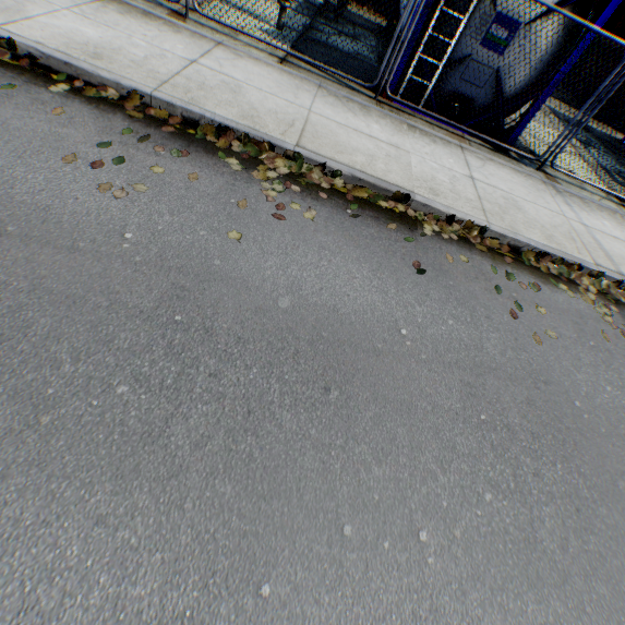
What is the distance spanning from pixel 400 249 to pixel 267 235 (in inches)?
65.9

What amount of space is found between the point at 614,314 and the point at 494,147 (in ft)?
14.4

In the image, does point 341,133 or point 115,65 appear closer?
point 115,65

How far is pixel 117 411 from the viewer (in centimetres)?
214

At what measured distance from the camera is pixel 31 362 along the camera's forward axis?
84.7 inches

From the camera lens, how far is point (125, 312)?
2574 millimetres

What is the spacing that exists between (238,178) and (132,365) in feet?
8.72

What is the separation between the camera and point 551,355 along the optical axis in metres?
3.93

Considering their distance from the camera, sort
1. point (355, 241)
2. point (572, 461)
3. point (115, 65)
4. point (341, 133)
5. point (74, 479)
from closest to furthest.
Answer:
point (74, 479)
point (572, 461)
point (355, 241)
point (115, 65)
point (341, 133)

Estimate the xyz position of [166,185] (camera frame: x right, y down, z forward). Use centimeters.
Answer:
(-152, -131, 362)

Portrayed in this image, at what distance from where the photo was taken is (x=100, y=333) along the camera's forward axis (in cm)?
242

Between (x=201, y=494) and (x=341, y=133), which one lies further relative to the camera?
(x=341, y=133)

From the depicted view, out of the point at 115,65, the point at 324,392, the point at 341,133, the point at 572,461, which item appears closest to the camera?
the point at 324,392

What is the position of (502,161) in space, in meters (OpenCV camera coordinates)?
(3.81, -3.02, 7.09)

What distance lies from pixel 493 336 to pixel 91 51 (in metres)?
6.04

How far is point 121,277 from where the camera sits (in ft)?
9.03

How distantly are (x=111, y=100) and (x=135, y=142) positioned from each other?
3.03 ft

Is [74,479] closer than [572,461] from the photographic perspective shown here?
Yes

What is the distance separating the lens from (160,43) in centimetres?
536

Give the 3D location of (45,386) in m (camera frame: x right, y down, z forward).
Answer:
(-1.62, 0.45, 2.09)

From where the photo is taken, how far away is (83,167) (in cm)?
340

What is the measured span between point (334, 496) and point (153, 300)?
1.95m

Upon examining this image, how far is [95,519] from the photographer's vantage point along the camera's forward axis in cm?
178
